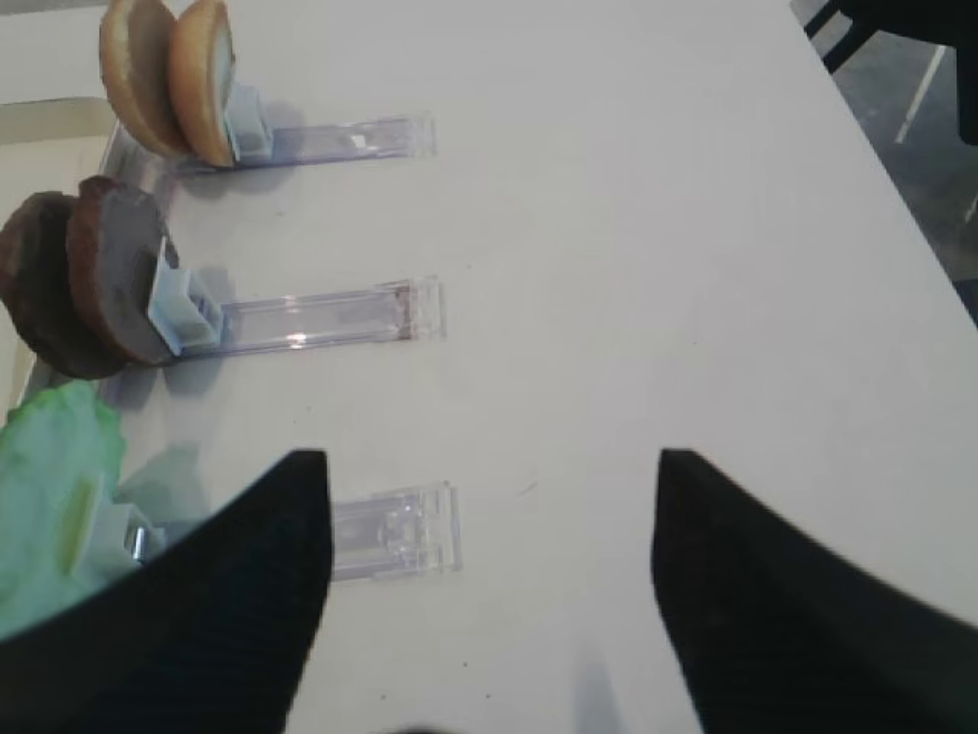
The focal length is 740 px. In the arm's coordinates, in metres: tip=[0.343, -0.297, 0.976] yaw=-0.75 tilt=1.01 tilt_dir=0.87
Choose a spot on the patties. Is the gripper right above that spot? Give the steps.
Patties: at (109, 289)
Spot straight below the gripper: (523, 723)
Error right in the picture: about -0.175 m
Error up in the picture: about 0.160 m
Picture right, in the arm's axes = (cos(yaw), sin(yaw)) = (cos(-0.75), sin(-0.75)) = (0.732, -0.682)
Picture up, in the arm's axes = (-sin(yaw), cos(yaw)) = (0.682, 0.732)
Move = error right * picture right + error up * picture up = -0.175 * (0.732, -0.682) + 0.160 * (0.682, 0.732) = (-0.019, 0.236) m
Target = tip + move = (0.343, -0.297) + (-0.019, 0.236) = (0.324, -0.061) m
Length of the move = sqrt((-0.019)^2 + 0.236^2) = 0.237 m
Lined up (within 0.02 m)? 0.237 >= 0.02, so no
